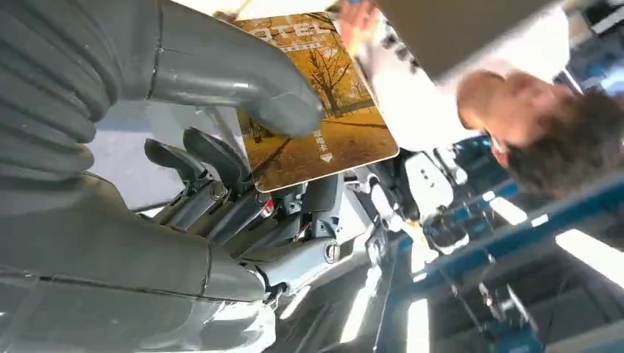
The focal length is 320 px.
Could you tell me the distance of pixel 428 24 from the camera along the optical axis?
25.2 centimetres

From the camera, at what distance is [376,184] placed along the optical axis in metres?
1.90

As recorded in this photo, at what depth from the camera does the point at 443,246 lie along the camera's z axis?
1987mm

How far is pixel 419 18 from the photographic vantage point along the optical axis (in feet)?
0.84

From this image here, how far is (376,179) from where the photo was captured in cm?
190.0

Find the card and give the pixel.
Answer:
(352, 134)

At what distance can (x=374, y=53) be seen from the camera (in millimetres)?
813
